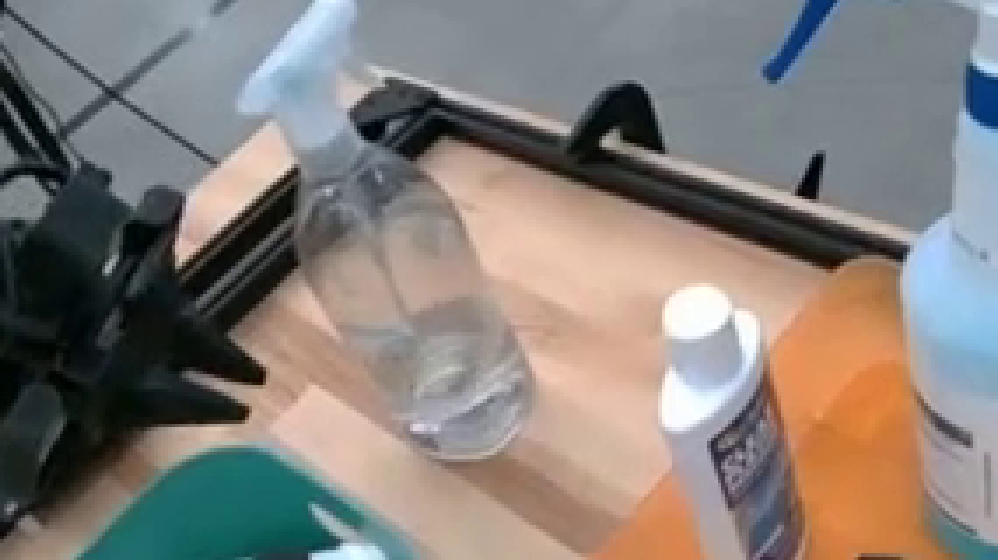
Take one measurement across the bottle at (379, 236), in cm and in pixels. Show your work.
Physical size ≈ 7.3 cm
Edges: (307, 272), (448, 202)
Size in the image = sqrt((448 - 307)^2 + (272 - 202)^2) = 157 px
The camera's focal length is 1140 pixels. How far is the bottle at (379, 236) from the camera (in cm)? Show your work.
Distance = focal length * physical size / size in the image = 1140 * 7.3 / 157 = 53.0 cm
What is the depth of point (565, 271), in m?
0.74
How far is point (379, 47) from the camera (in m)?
2.84
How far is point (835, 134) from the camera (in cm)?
206.2
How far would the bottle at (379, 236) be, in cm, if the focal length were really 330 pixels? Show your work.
Distance = focal length * physical size / size in the image = 330 * 7.3 / 157 = 15.3 cm
